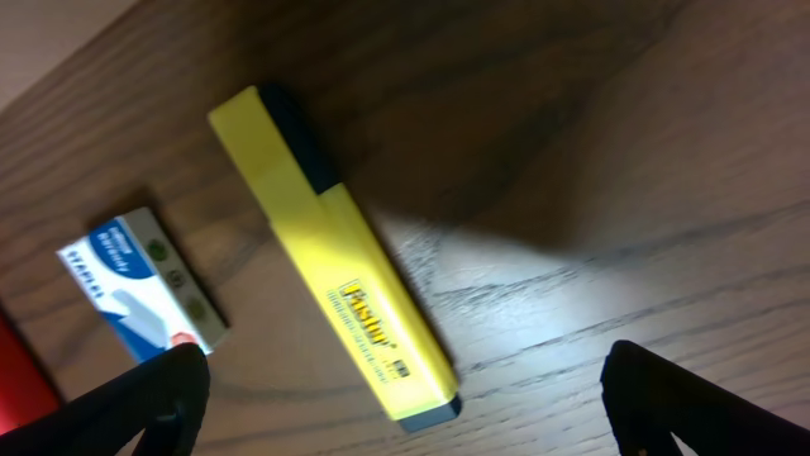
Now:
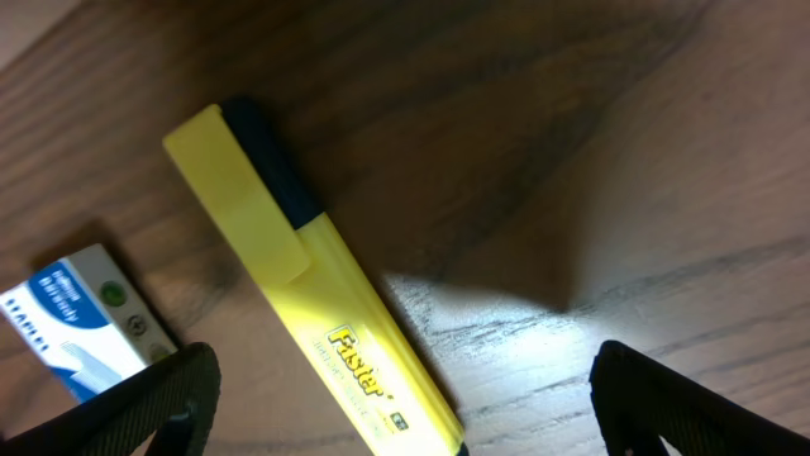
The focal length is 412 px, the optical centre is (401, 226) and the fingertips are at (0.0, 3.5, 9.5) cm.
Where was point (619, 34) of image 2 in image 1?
[601, 32]
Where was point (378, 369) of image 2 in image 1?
[384, 321]
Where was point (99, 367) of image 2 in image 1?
[144, 313]
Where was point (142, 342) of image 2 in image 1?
[180, 293]
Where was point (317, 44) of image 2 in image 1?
[338, 37]
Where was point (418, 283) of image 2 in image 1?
[423, 248]
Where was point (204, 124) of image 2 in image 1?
[243, 102]
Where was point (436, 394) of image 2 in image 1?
[435, 349]
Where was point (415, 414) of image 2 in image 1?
[416, 363]
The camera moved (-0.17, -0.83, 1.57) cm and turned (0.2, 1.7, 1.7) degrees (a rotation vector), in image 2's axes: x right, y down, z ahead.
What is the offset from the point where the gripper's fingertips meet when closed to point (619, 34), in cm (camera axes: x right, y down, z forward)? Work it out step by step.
Match in image 1: (601, 32)
Lens distortion: small
With the camera's turn undone = (601, 32) rotated by (-0.2, -1.7, -1.7) degrees = (580, 31)
Shift in x = 580 - 619 = -39 px
Pixels from centre = 580 - 401 = 179 px
Depth = (focal length * move right - pixels from centre * move ahead) / shift = (412 * (-0.17) - 179 * 1.57) / (-39) = (-70.04 - 281.03) / (-39) = -351.07 / (-39) = 9.0 cm
Right of the camera = (x - centre x) * depth / focal length = (619 - 401) * 9.0 / 412 = 4.8 cm
Down from the camera = (y - centre y) * depth / focal length = (34 - 226) * 9.0 / 412 = -4.2 cm
From the fingertips = (right, down, depth) - fingertips = (4.8, -4.2, 9.0) - (0.0, 3.5, 9.5) = (4.8, -7.7, -0.5) cm
Is that point where the fingertips would close? no
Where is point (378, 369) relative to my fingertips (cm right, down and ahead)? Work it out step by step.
Match in image 1: (384, 321)
Lens distortion: small
With the camera's turn undone = (384, 321) rotated by (-0.2, -1.7, -1.7) degrees = (375, 323)
Shift in y = 323 - 369 = -46 px
Pixels from centre = 323 - 226 = 97 px
Depth = (focal length * move down - pixels from centre * move ahead) / shift = (412 * (-0.83) - 97 * 1.57) / (-46) = (-341.96 - 152.29) / (-46) = -494.25 / (-46) = 10.7 cm
Right of the camera = (x - centre x) * depth / focal length = (378 - 401) * 10.7 / 412 = -0.6 cm
Down from the camera = (y - centre y) * depth / focal length = (369 - 226) * 10.7 / 412 = 3.7 cm
From the fingertips = (right, down, depth) - fingertips = (-0.6, 3.7, 10.7) - (0.0, 3.5, 9.5) = (-0.6, 0.2, 1.2) cm
Is that point where the fingertips would close? maybe
